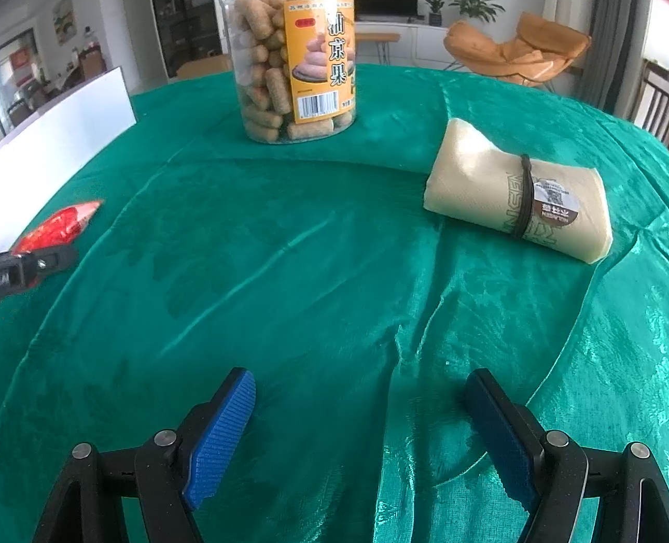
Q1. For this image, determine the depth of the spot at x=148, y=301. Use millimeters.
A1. Around 154 millimeters.

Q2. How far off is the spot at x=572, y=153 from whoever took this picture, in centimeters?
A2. The spot at x=572, y=153 sits about 23.8 centimeters away.

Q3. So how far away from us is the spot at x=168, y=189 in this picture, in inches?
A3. Maybe 9.0 inches.

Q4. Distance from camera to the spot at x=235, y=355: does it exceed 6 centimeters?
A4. yes

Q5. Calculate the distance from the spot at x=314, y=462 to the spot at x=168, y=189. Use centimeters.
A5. Looks like 22.5 centimeters.

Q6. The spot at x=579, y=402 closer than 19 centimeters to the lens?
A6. yes

